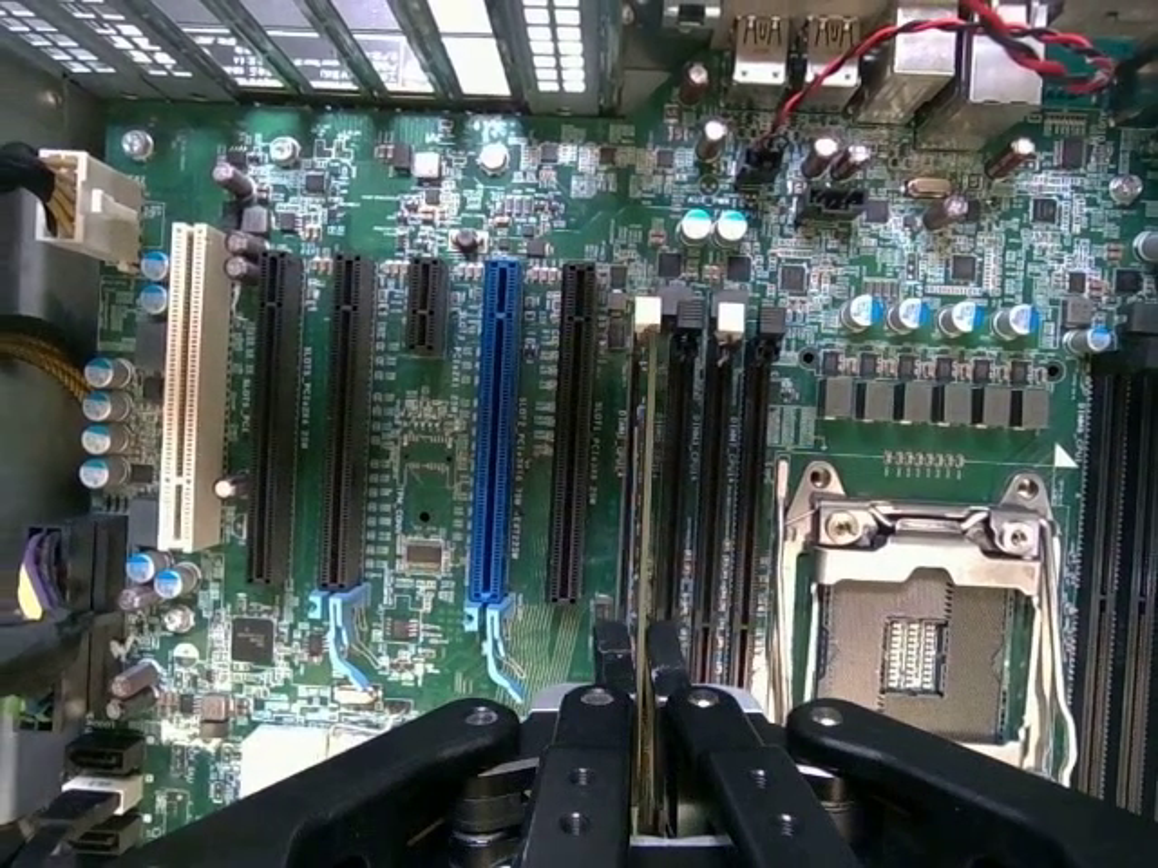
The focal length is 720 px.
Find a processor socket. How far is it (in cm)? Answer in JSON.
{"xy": [914, 635], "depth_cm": 19.1}
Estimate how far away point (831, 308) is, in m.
0.192
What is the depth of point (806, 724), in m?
0.105
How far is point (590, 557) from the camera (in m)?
0.195
